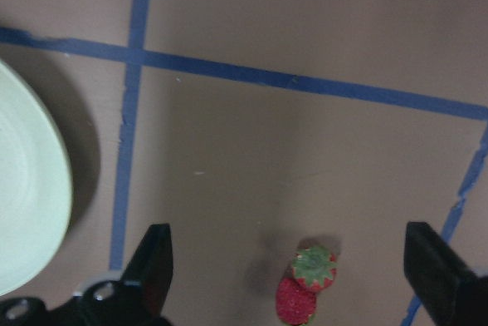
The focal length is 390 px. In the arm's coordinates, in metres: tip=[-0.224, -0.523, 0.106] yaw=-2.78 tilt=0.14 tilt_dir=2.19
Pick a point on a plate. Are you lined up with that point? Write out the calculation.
Plate: at (28, 165)
Spot straight below the gripper: (273, 144)
Gap right in the image ≈ -0.161 m
Gap up in the image ≈ -0.007 m
Image right, in the arm's axes = (cos(yaw), sin(yaw)) = (cos(-2.78), sin(-2.78)) = (-0.935, -0.354)
Image up, in the arm's axes = (-sin(yaw), cos(yaw)) = (0.354, -0.935)
Move = gap right · image right + gap up · image up = -0.161 · (-0.935, -0.354) + (-0.007) · (0.354, -0.935) = (0.148, 0.064) m
Goal = tip + move = (-0.224, -0.523) + (0.148, 0.064) = (-0.076, -0.459) m
Length of the move = √(0.148² + 0.064²) = 0.161 m
Lined up (within 0.02 m)? 0.161 ≥ 0.02, so no
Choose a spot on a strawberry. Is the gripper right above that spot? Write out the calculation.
Strawberry: at (314, 264)
Spot straight below the gripper: (273, 144)
Gap right in the image ≈ 0.026 m
Gap up in the image ≈ -0.081 m
Image right, in the arm's axes = (cos(yaw), sin(yaw)) = (cos(-2.78), sin(-2.78)) = (-0.935, -0.354)
Image up, in the arm's axes = (-sin(yaw), cos(yaw)) = (0.354, -0.935)
Move = gap right · image right + gap up · image up = 0.026 · (-0.935, -0.354) + (-0.081) · (0.354, -0.935) = (-0.053, 0.067) m
Goal = tip + move = (-0.224, -0.523) + (-0.053, 0.067) = (-0.277, -0.456) m
Length of the move = √((-0.053)² + 0.067²) = 0.085 m
Lined up (within 0.02 m)? 0.085 ≥ 0.02, so no
